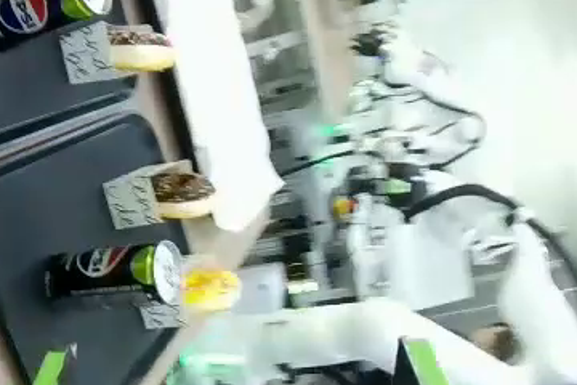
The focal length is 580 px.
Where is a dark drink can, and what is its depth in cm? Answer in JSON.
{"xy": [140, 275], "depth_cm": 43.1}
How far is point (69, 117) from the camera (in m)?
0.560
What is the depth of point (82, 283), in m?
0.449
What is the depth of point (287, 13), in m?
2.608
